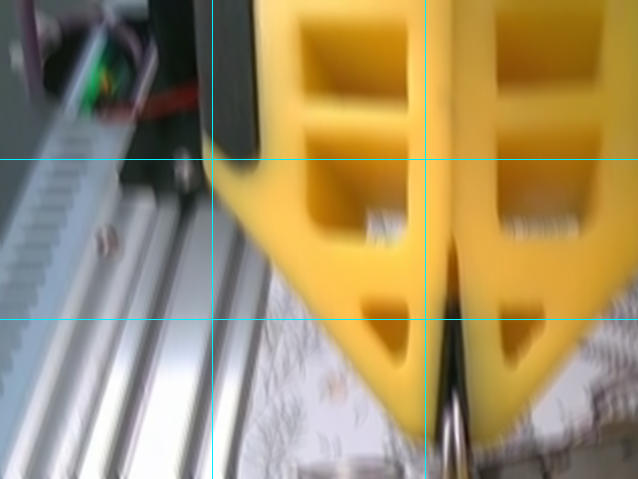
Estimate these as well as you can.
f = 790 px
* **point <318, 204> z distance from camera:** 8 cm
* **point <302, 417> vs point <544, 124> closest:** Point <544, 124>
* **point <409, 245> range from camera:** 8 cm
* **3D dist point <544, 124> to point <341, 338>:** 3 cm
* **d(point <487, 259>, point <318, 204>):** 2 cm
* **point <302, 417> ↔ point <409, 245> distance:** 26 cm
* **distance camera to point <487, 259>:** 8 cm
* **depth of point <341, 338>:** 8 cm
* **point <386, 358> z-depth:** 8 cm
